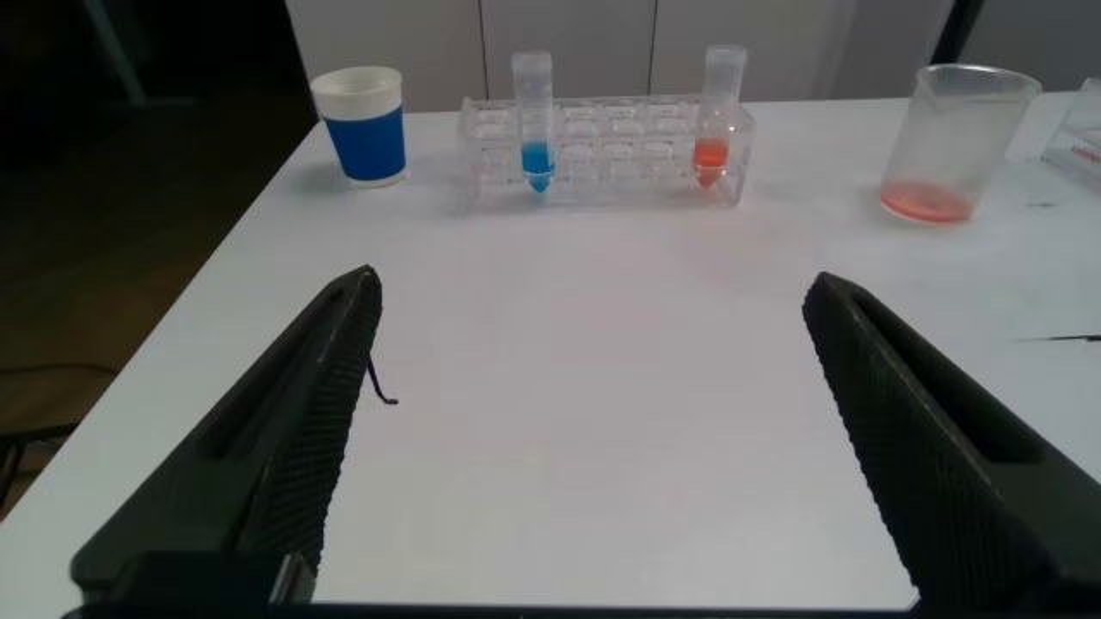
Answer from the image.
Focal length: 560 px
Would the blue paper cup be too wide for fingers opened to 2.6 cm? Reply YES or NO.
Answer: YES
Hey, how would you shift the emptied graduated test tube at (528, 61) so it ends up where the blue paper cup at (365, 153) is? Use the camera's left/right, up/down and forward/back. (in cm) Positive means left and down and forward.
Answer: 14.8, 5.3, 6.8
